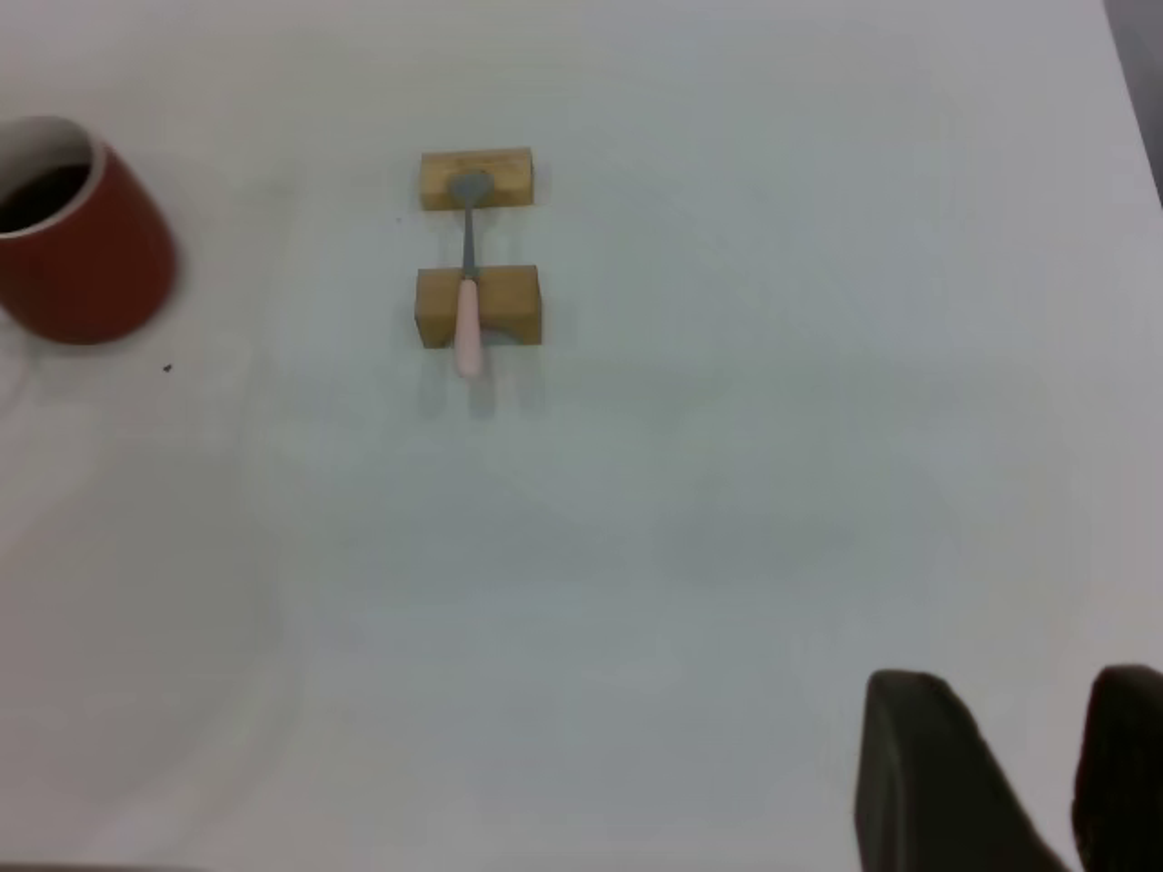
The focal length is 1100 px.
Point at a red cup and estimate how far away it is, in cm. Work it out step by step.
Pixel: (86, 244)
Endpoints: (88, 131), (88, 344)
Apparent size = 344 - 131 = 213 px
Physical size ≈ 10.2 cm
Depth = focal length · physical size / apparent size = 1100 · 10.2 / 213 = 52.7 cm
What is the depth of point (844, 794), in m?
0.45
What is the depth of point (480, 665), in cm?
47.9
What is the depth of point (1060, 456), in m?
0.52
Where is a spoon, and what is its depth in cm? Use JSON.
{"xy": [469, 189], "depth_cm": 58.4}
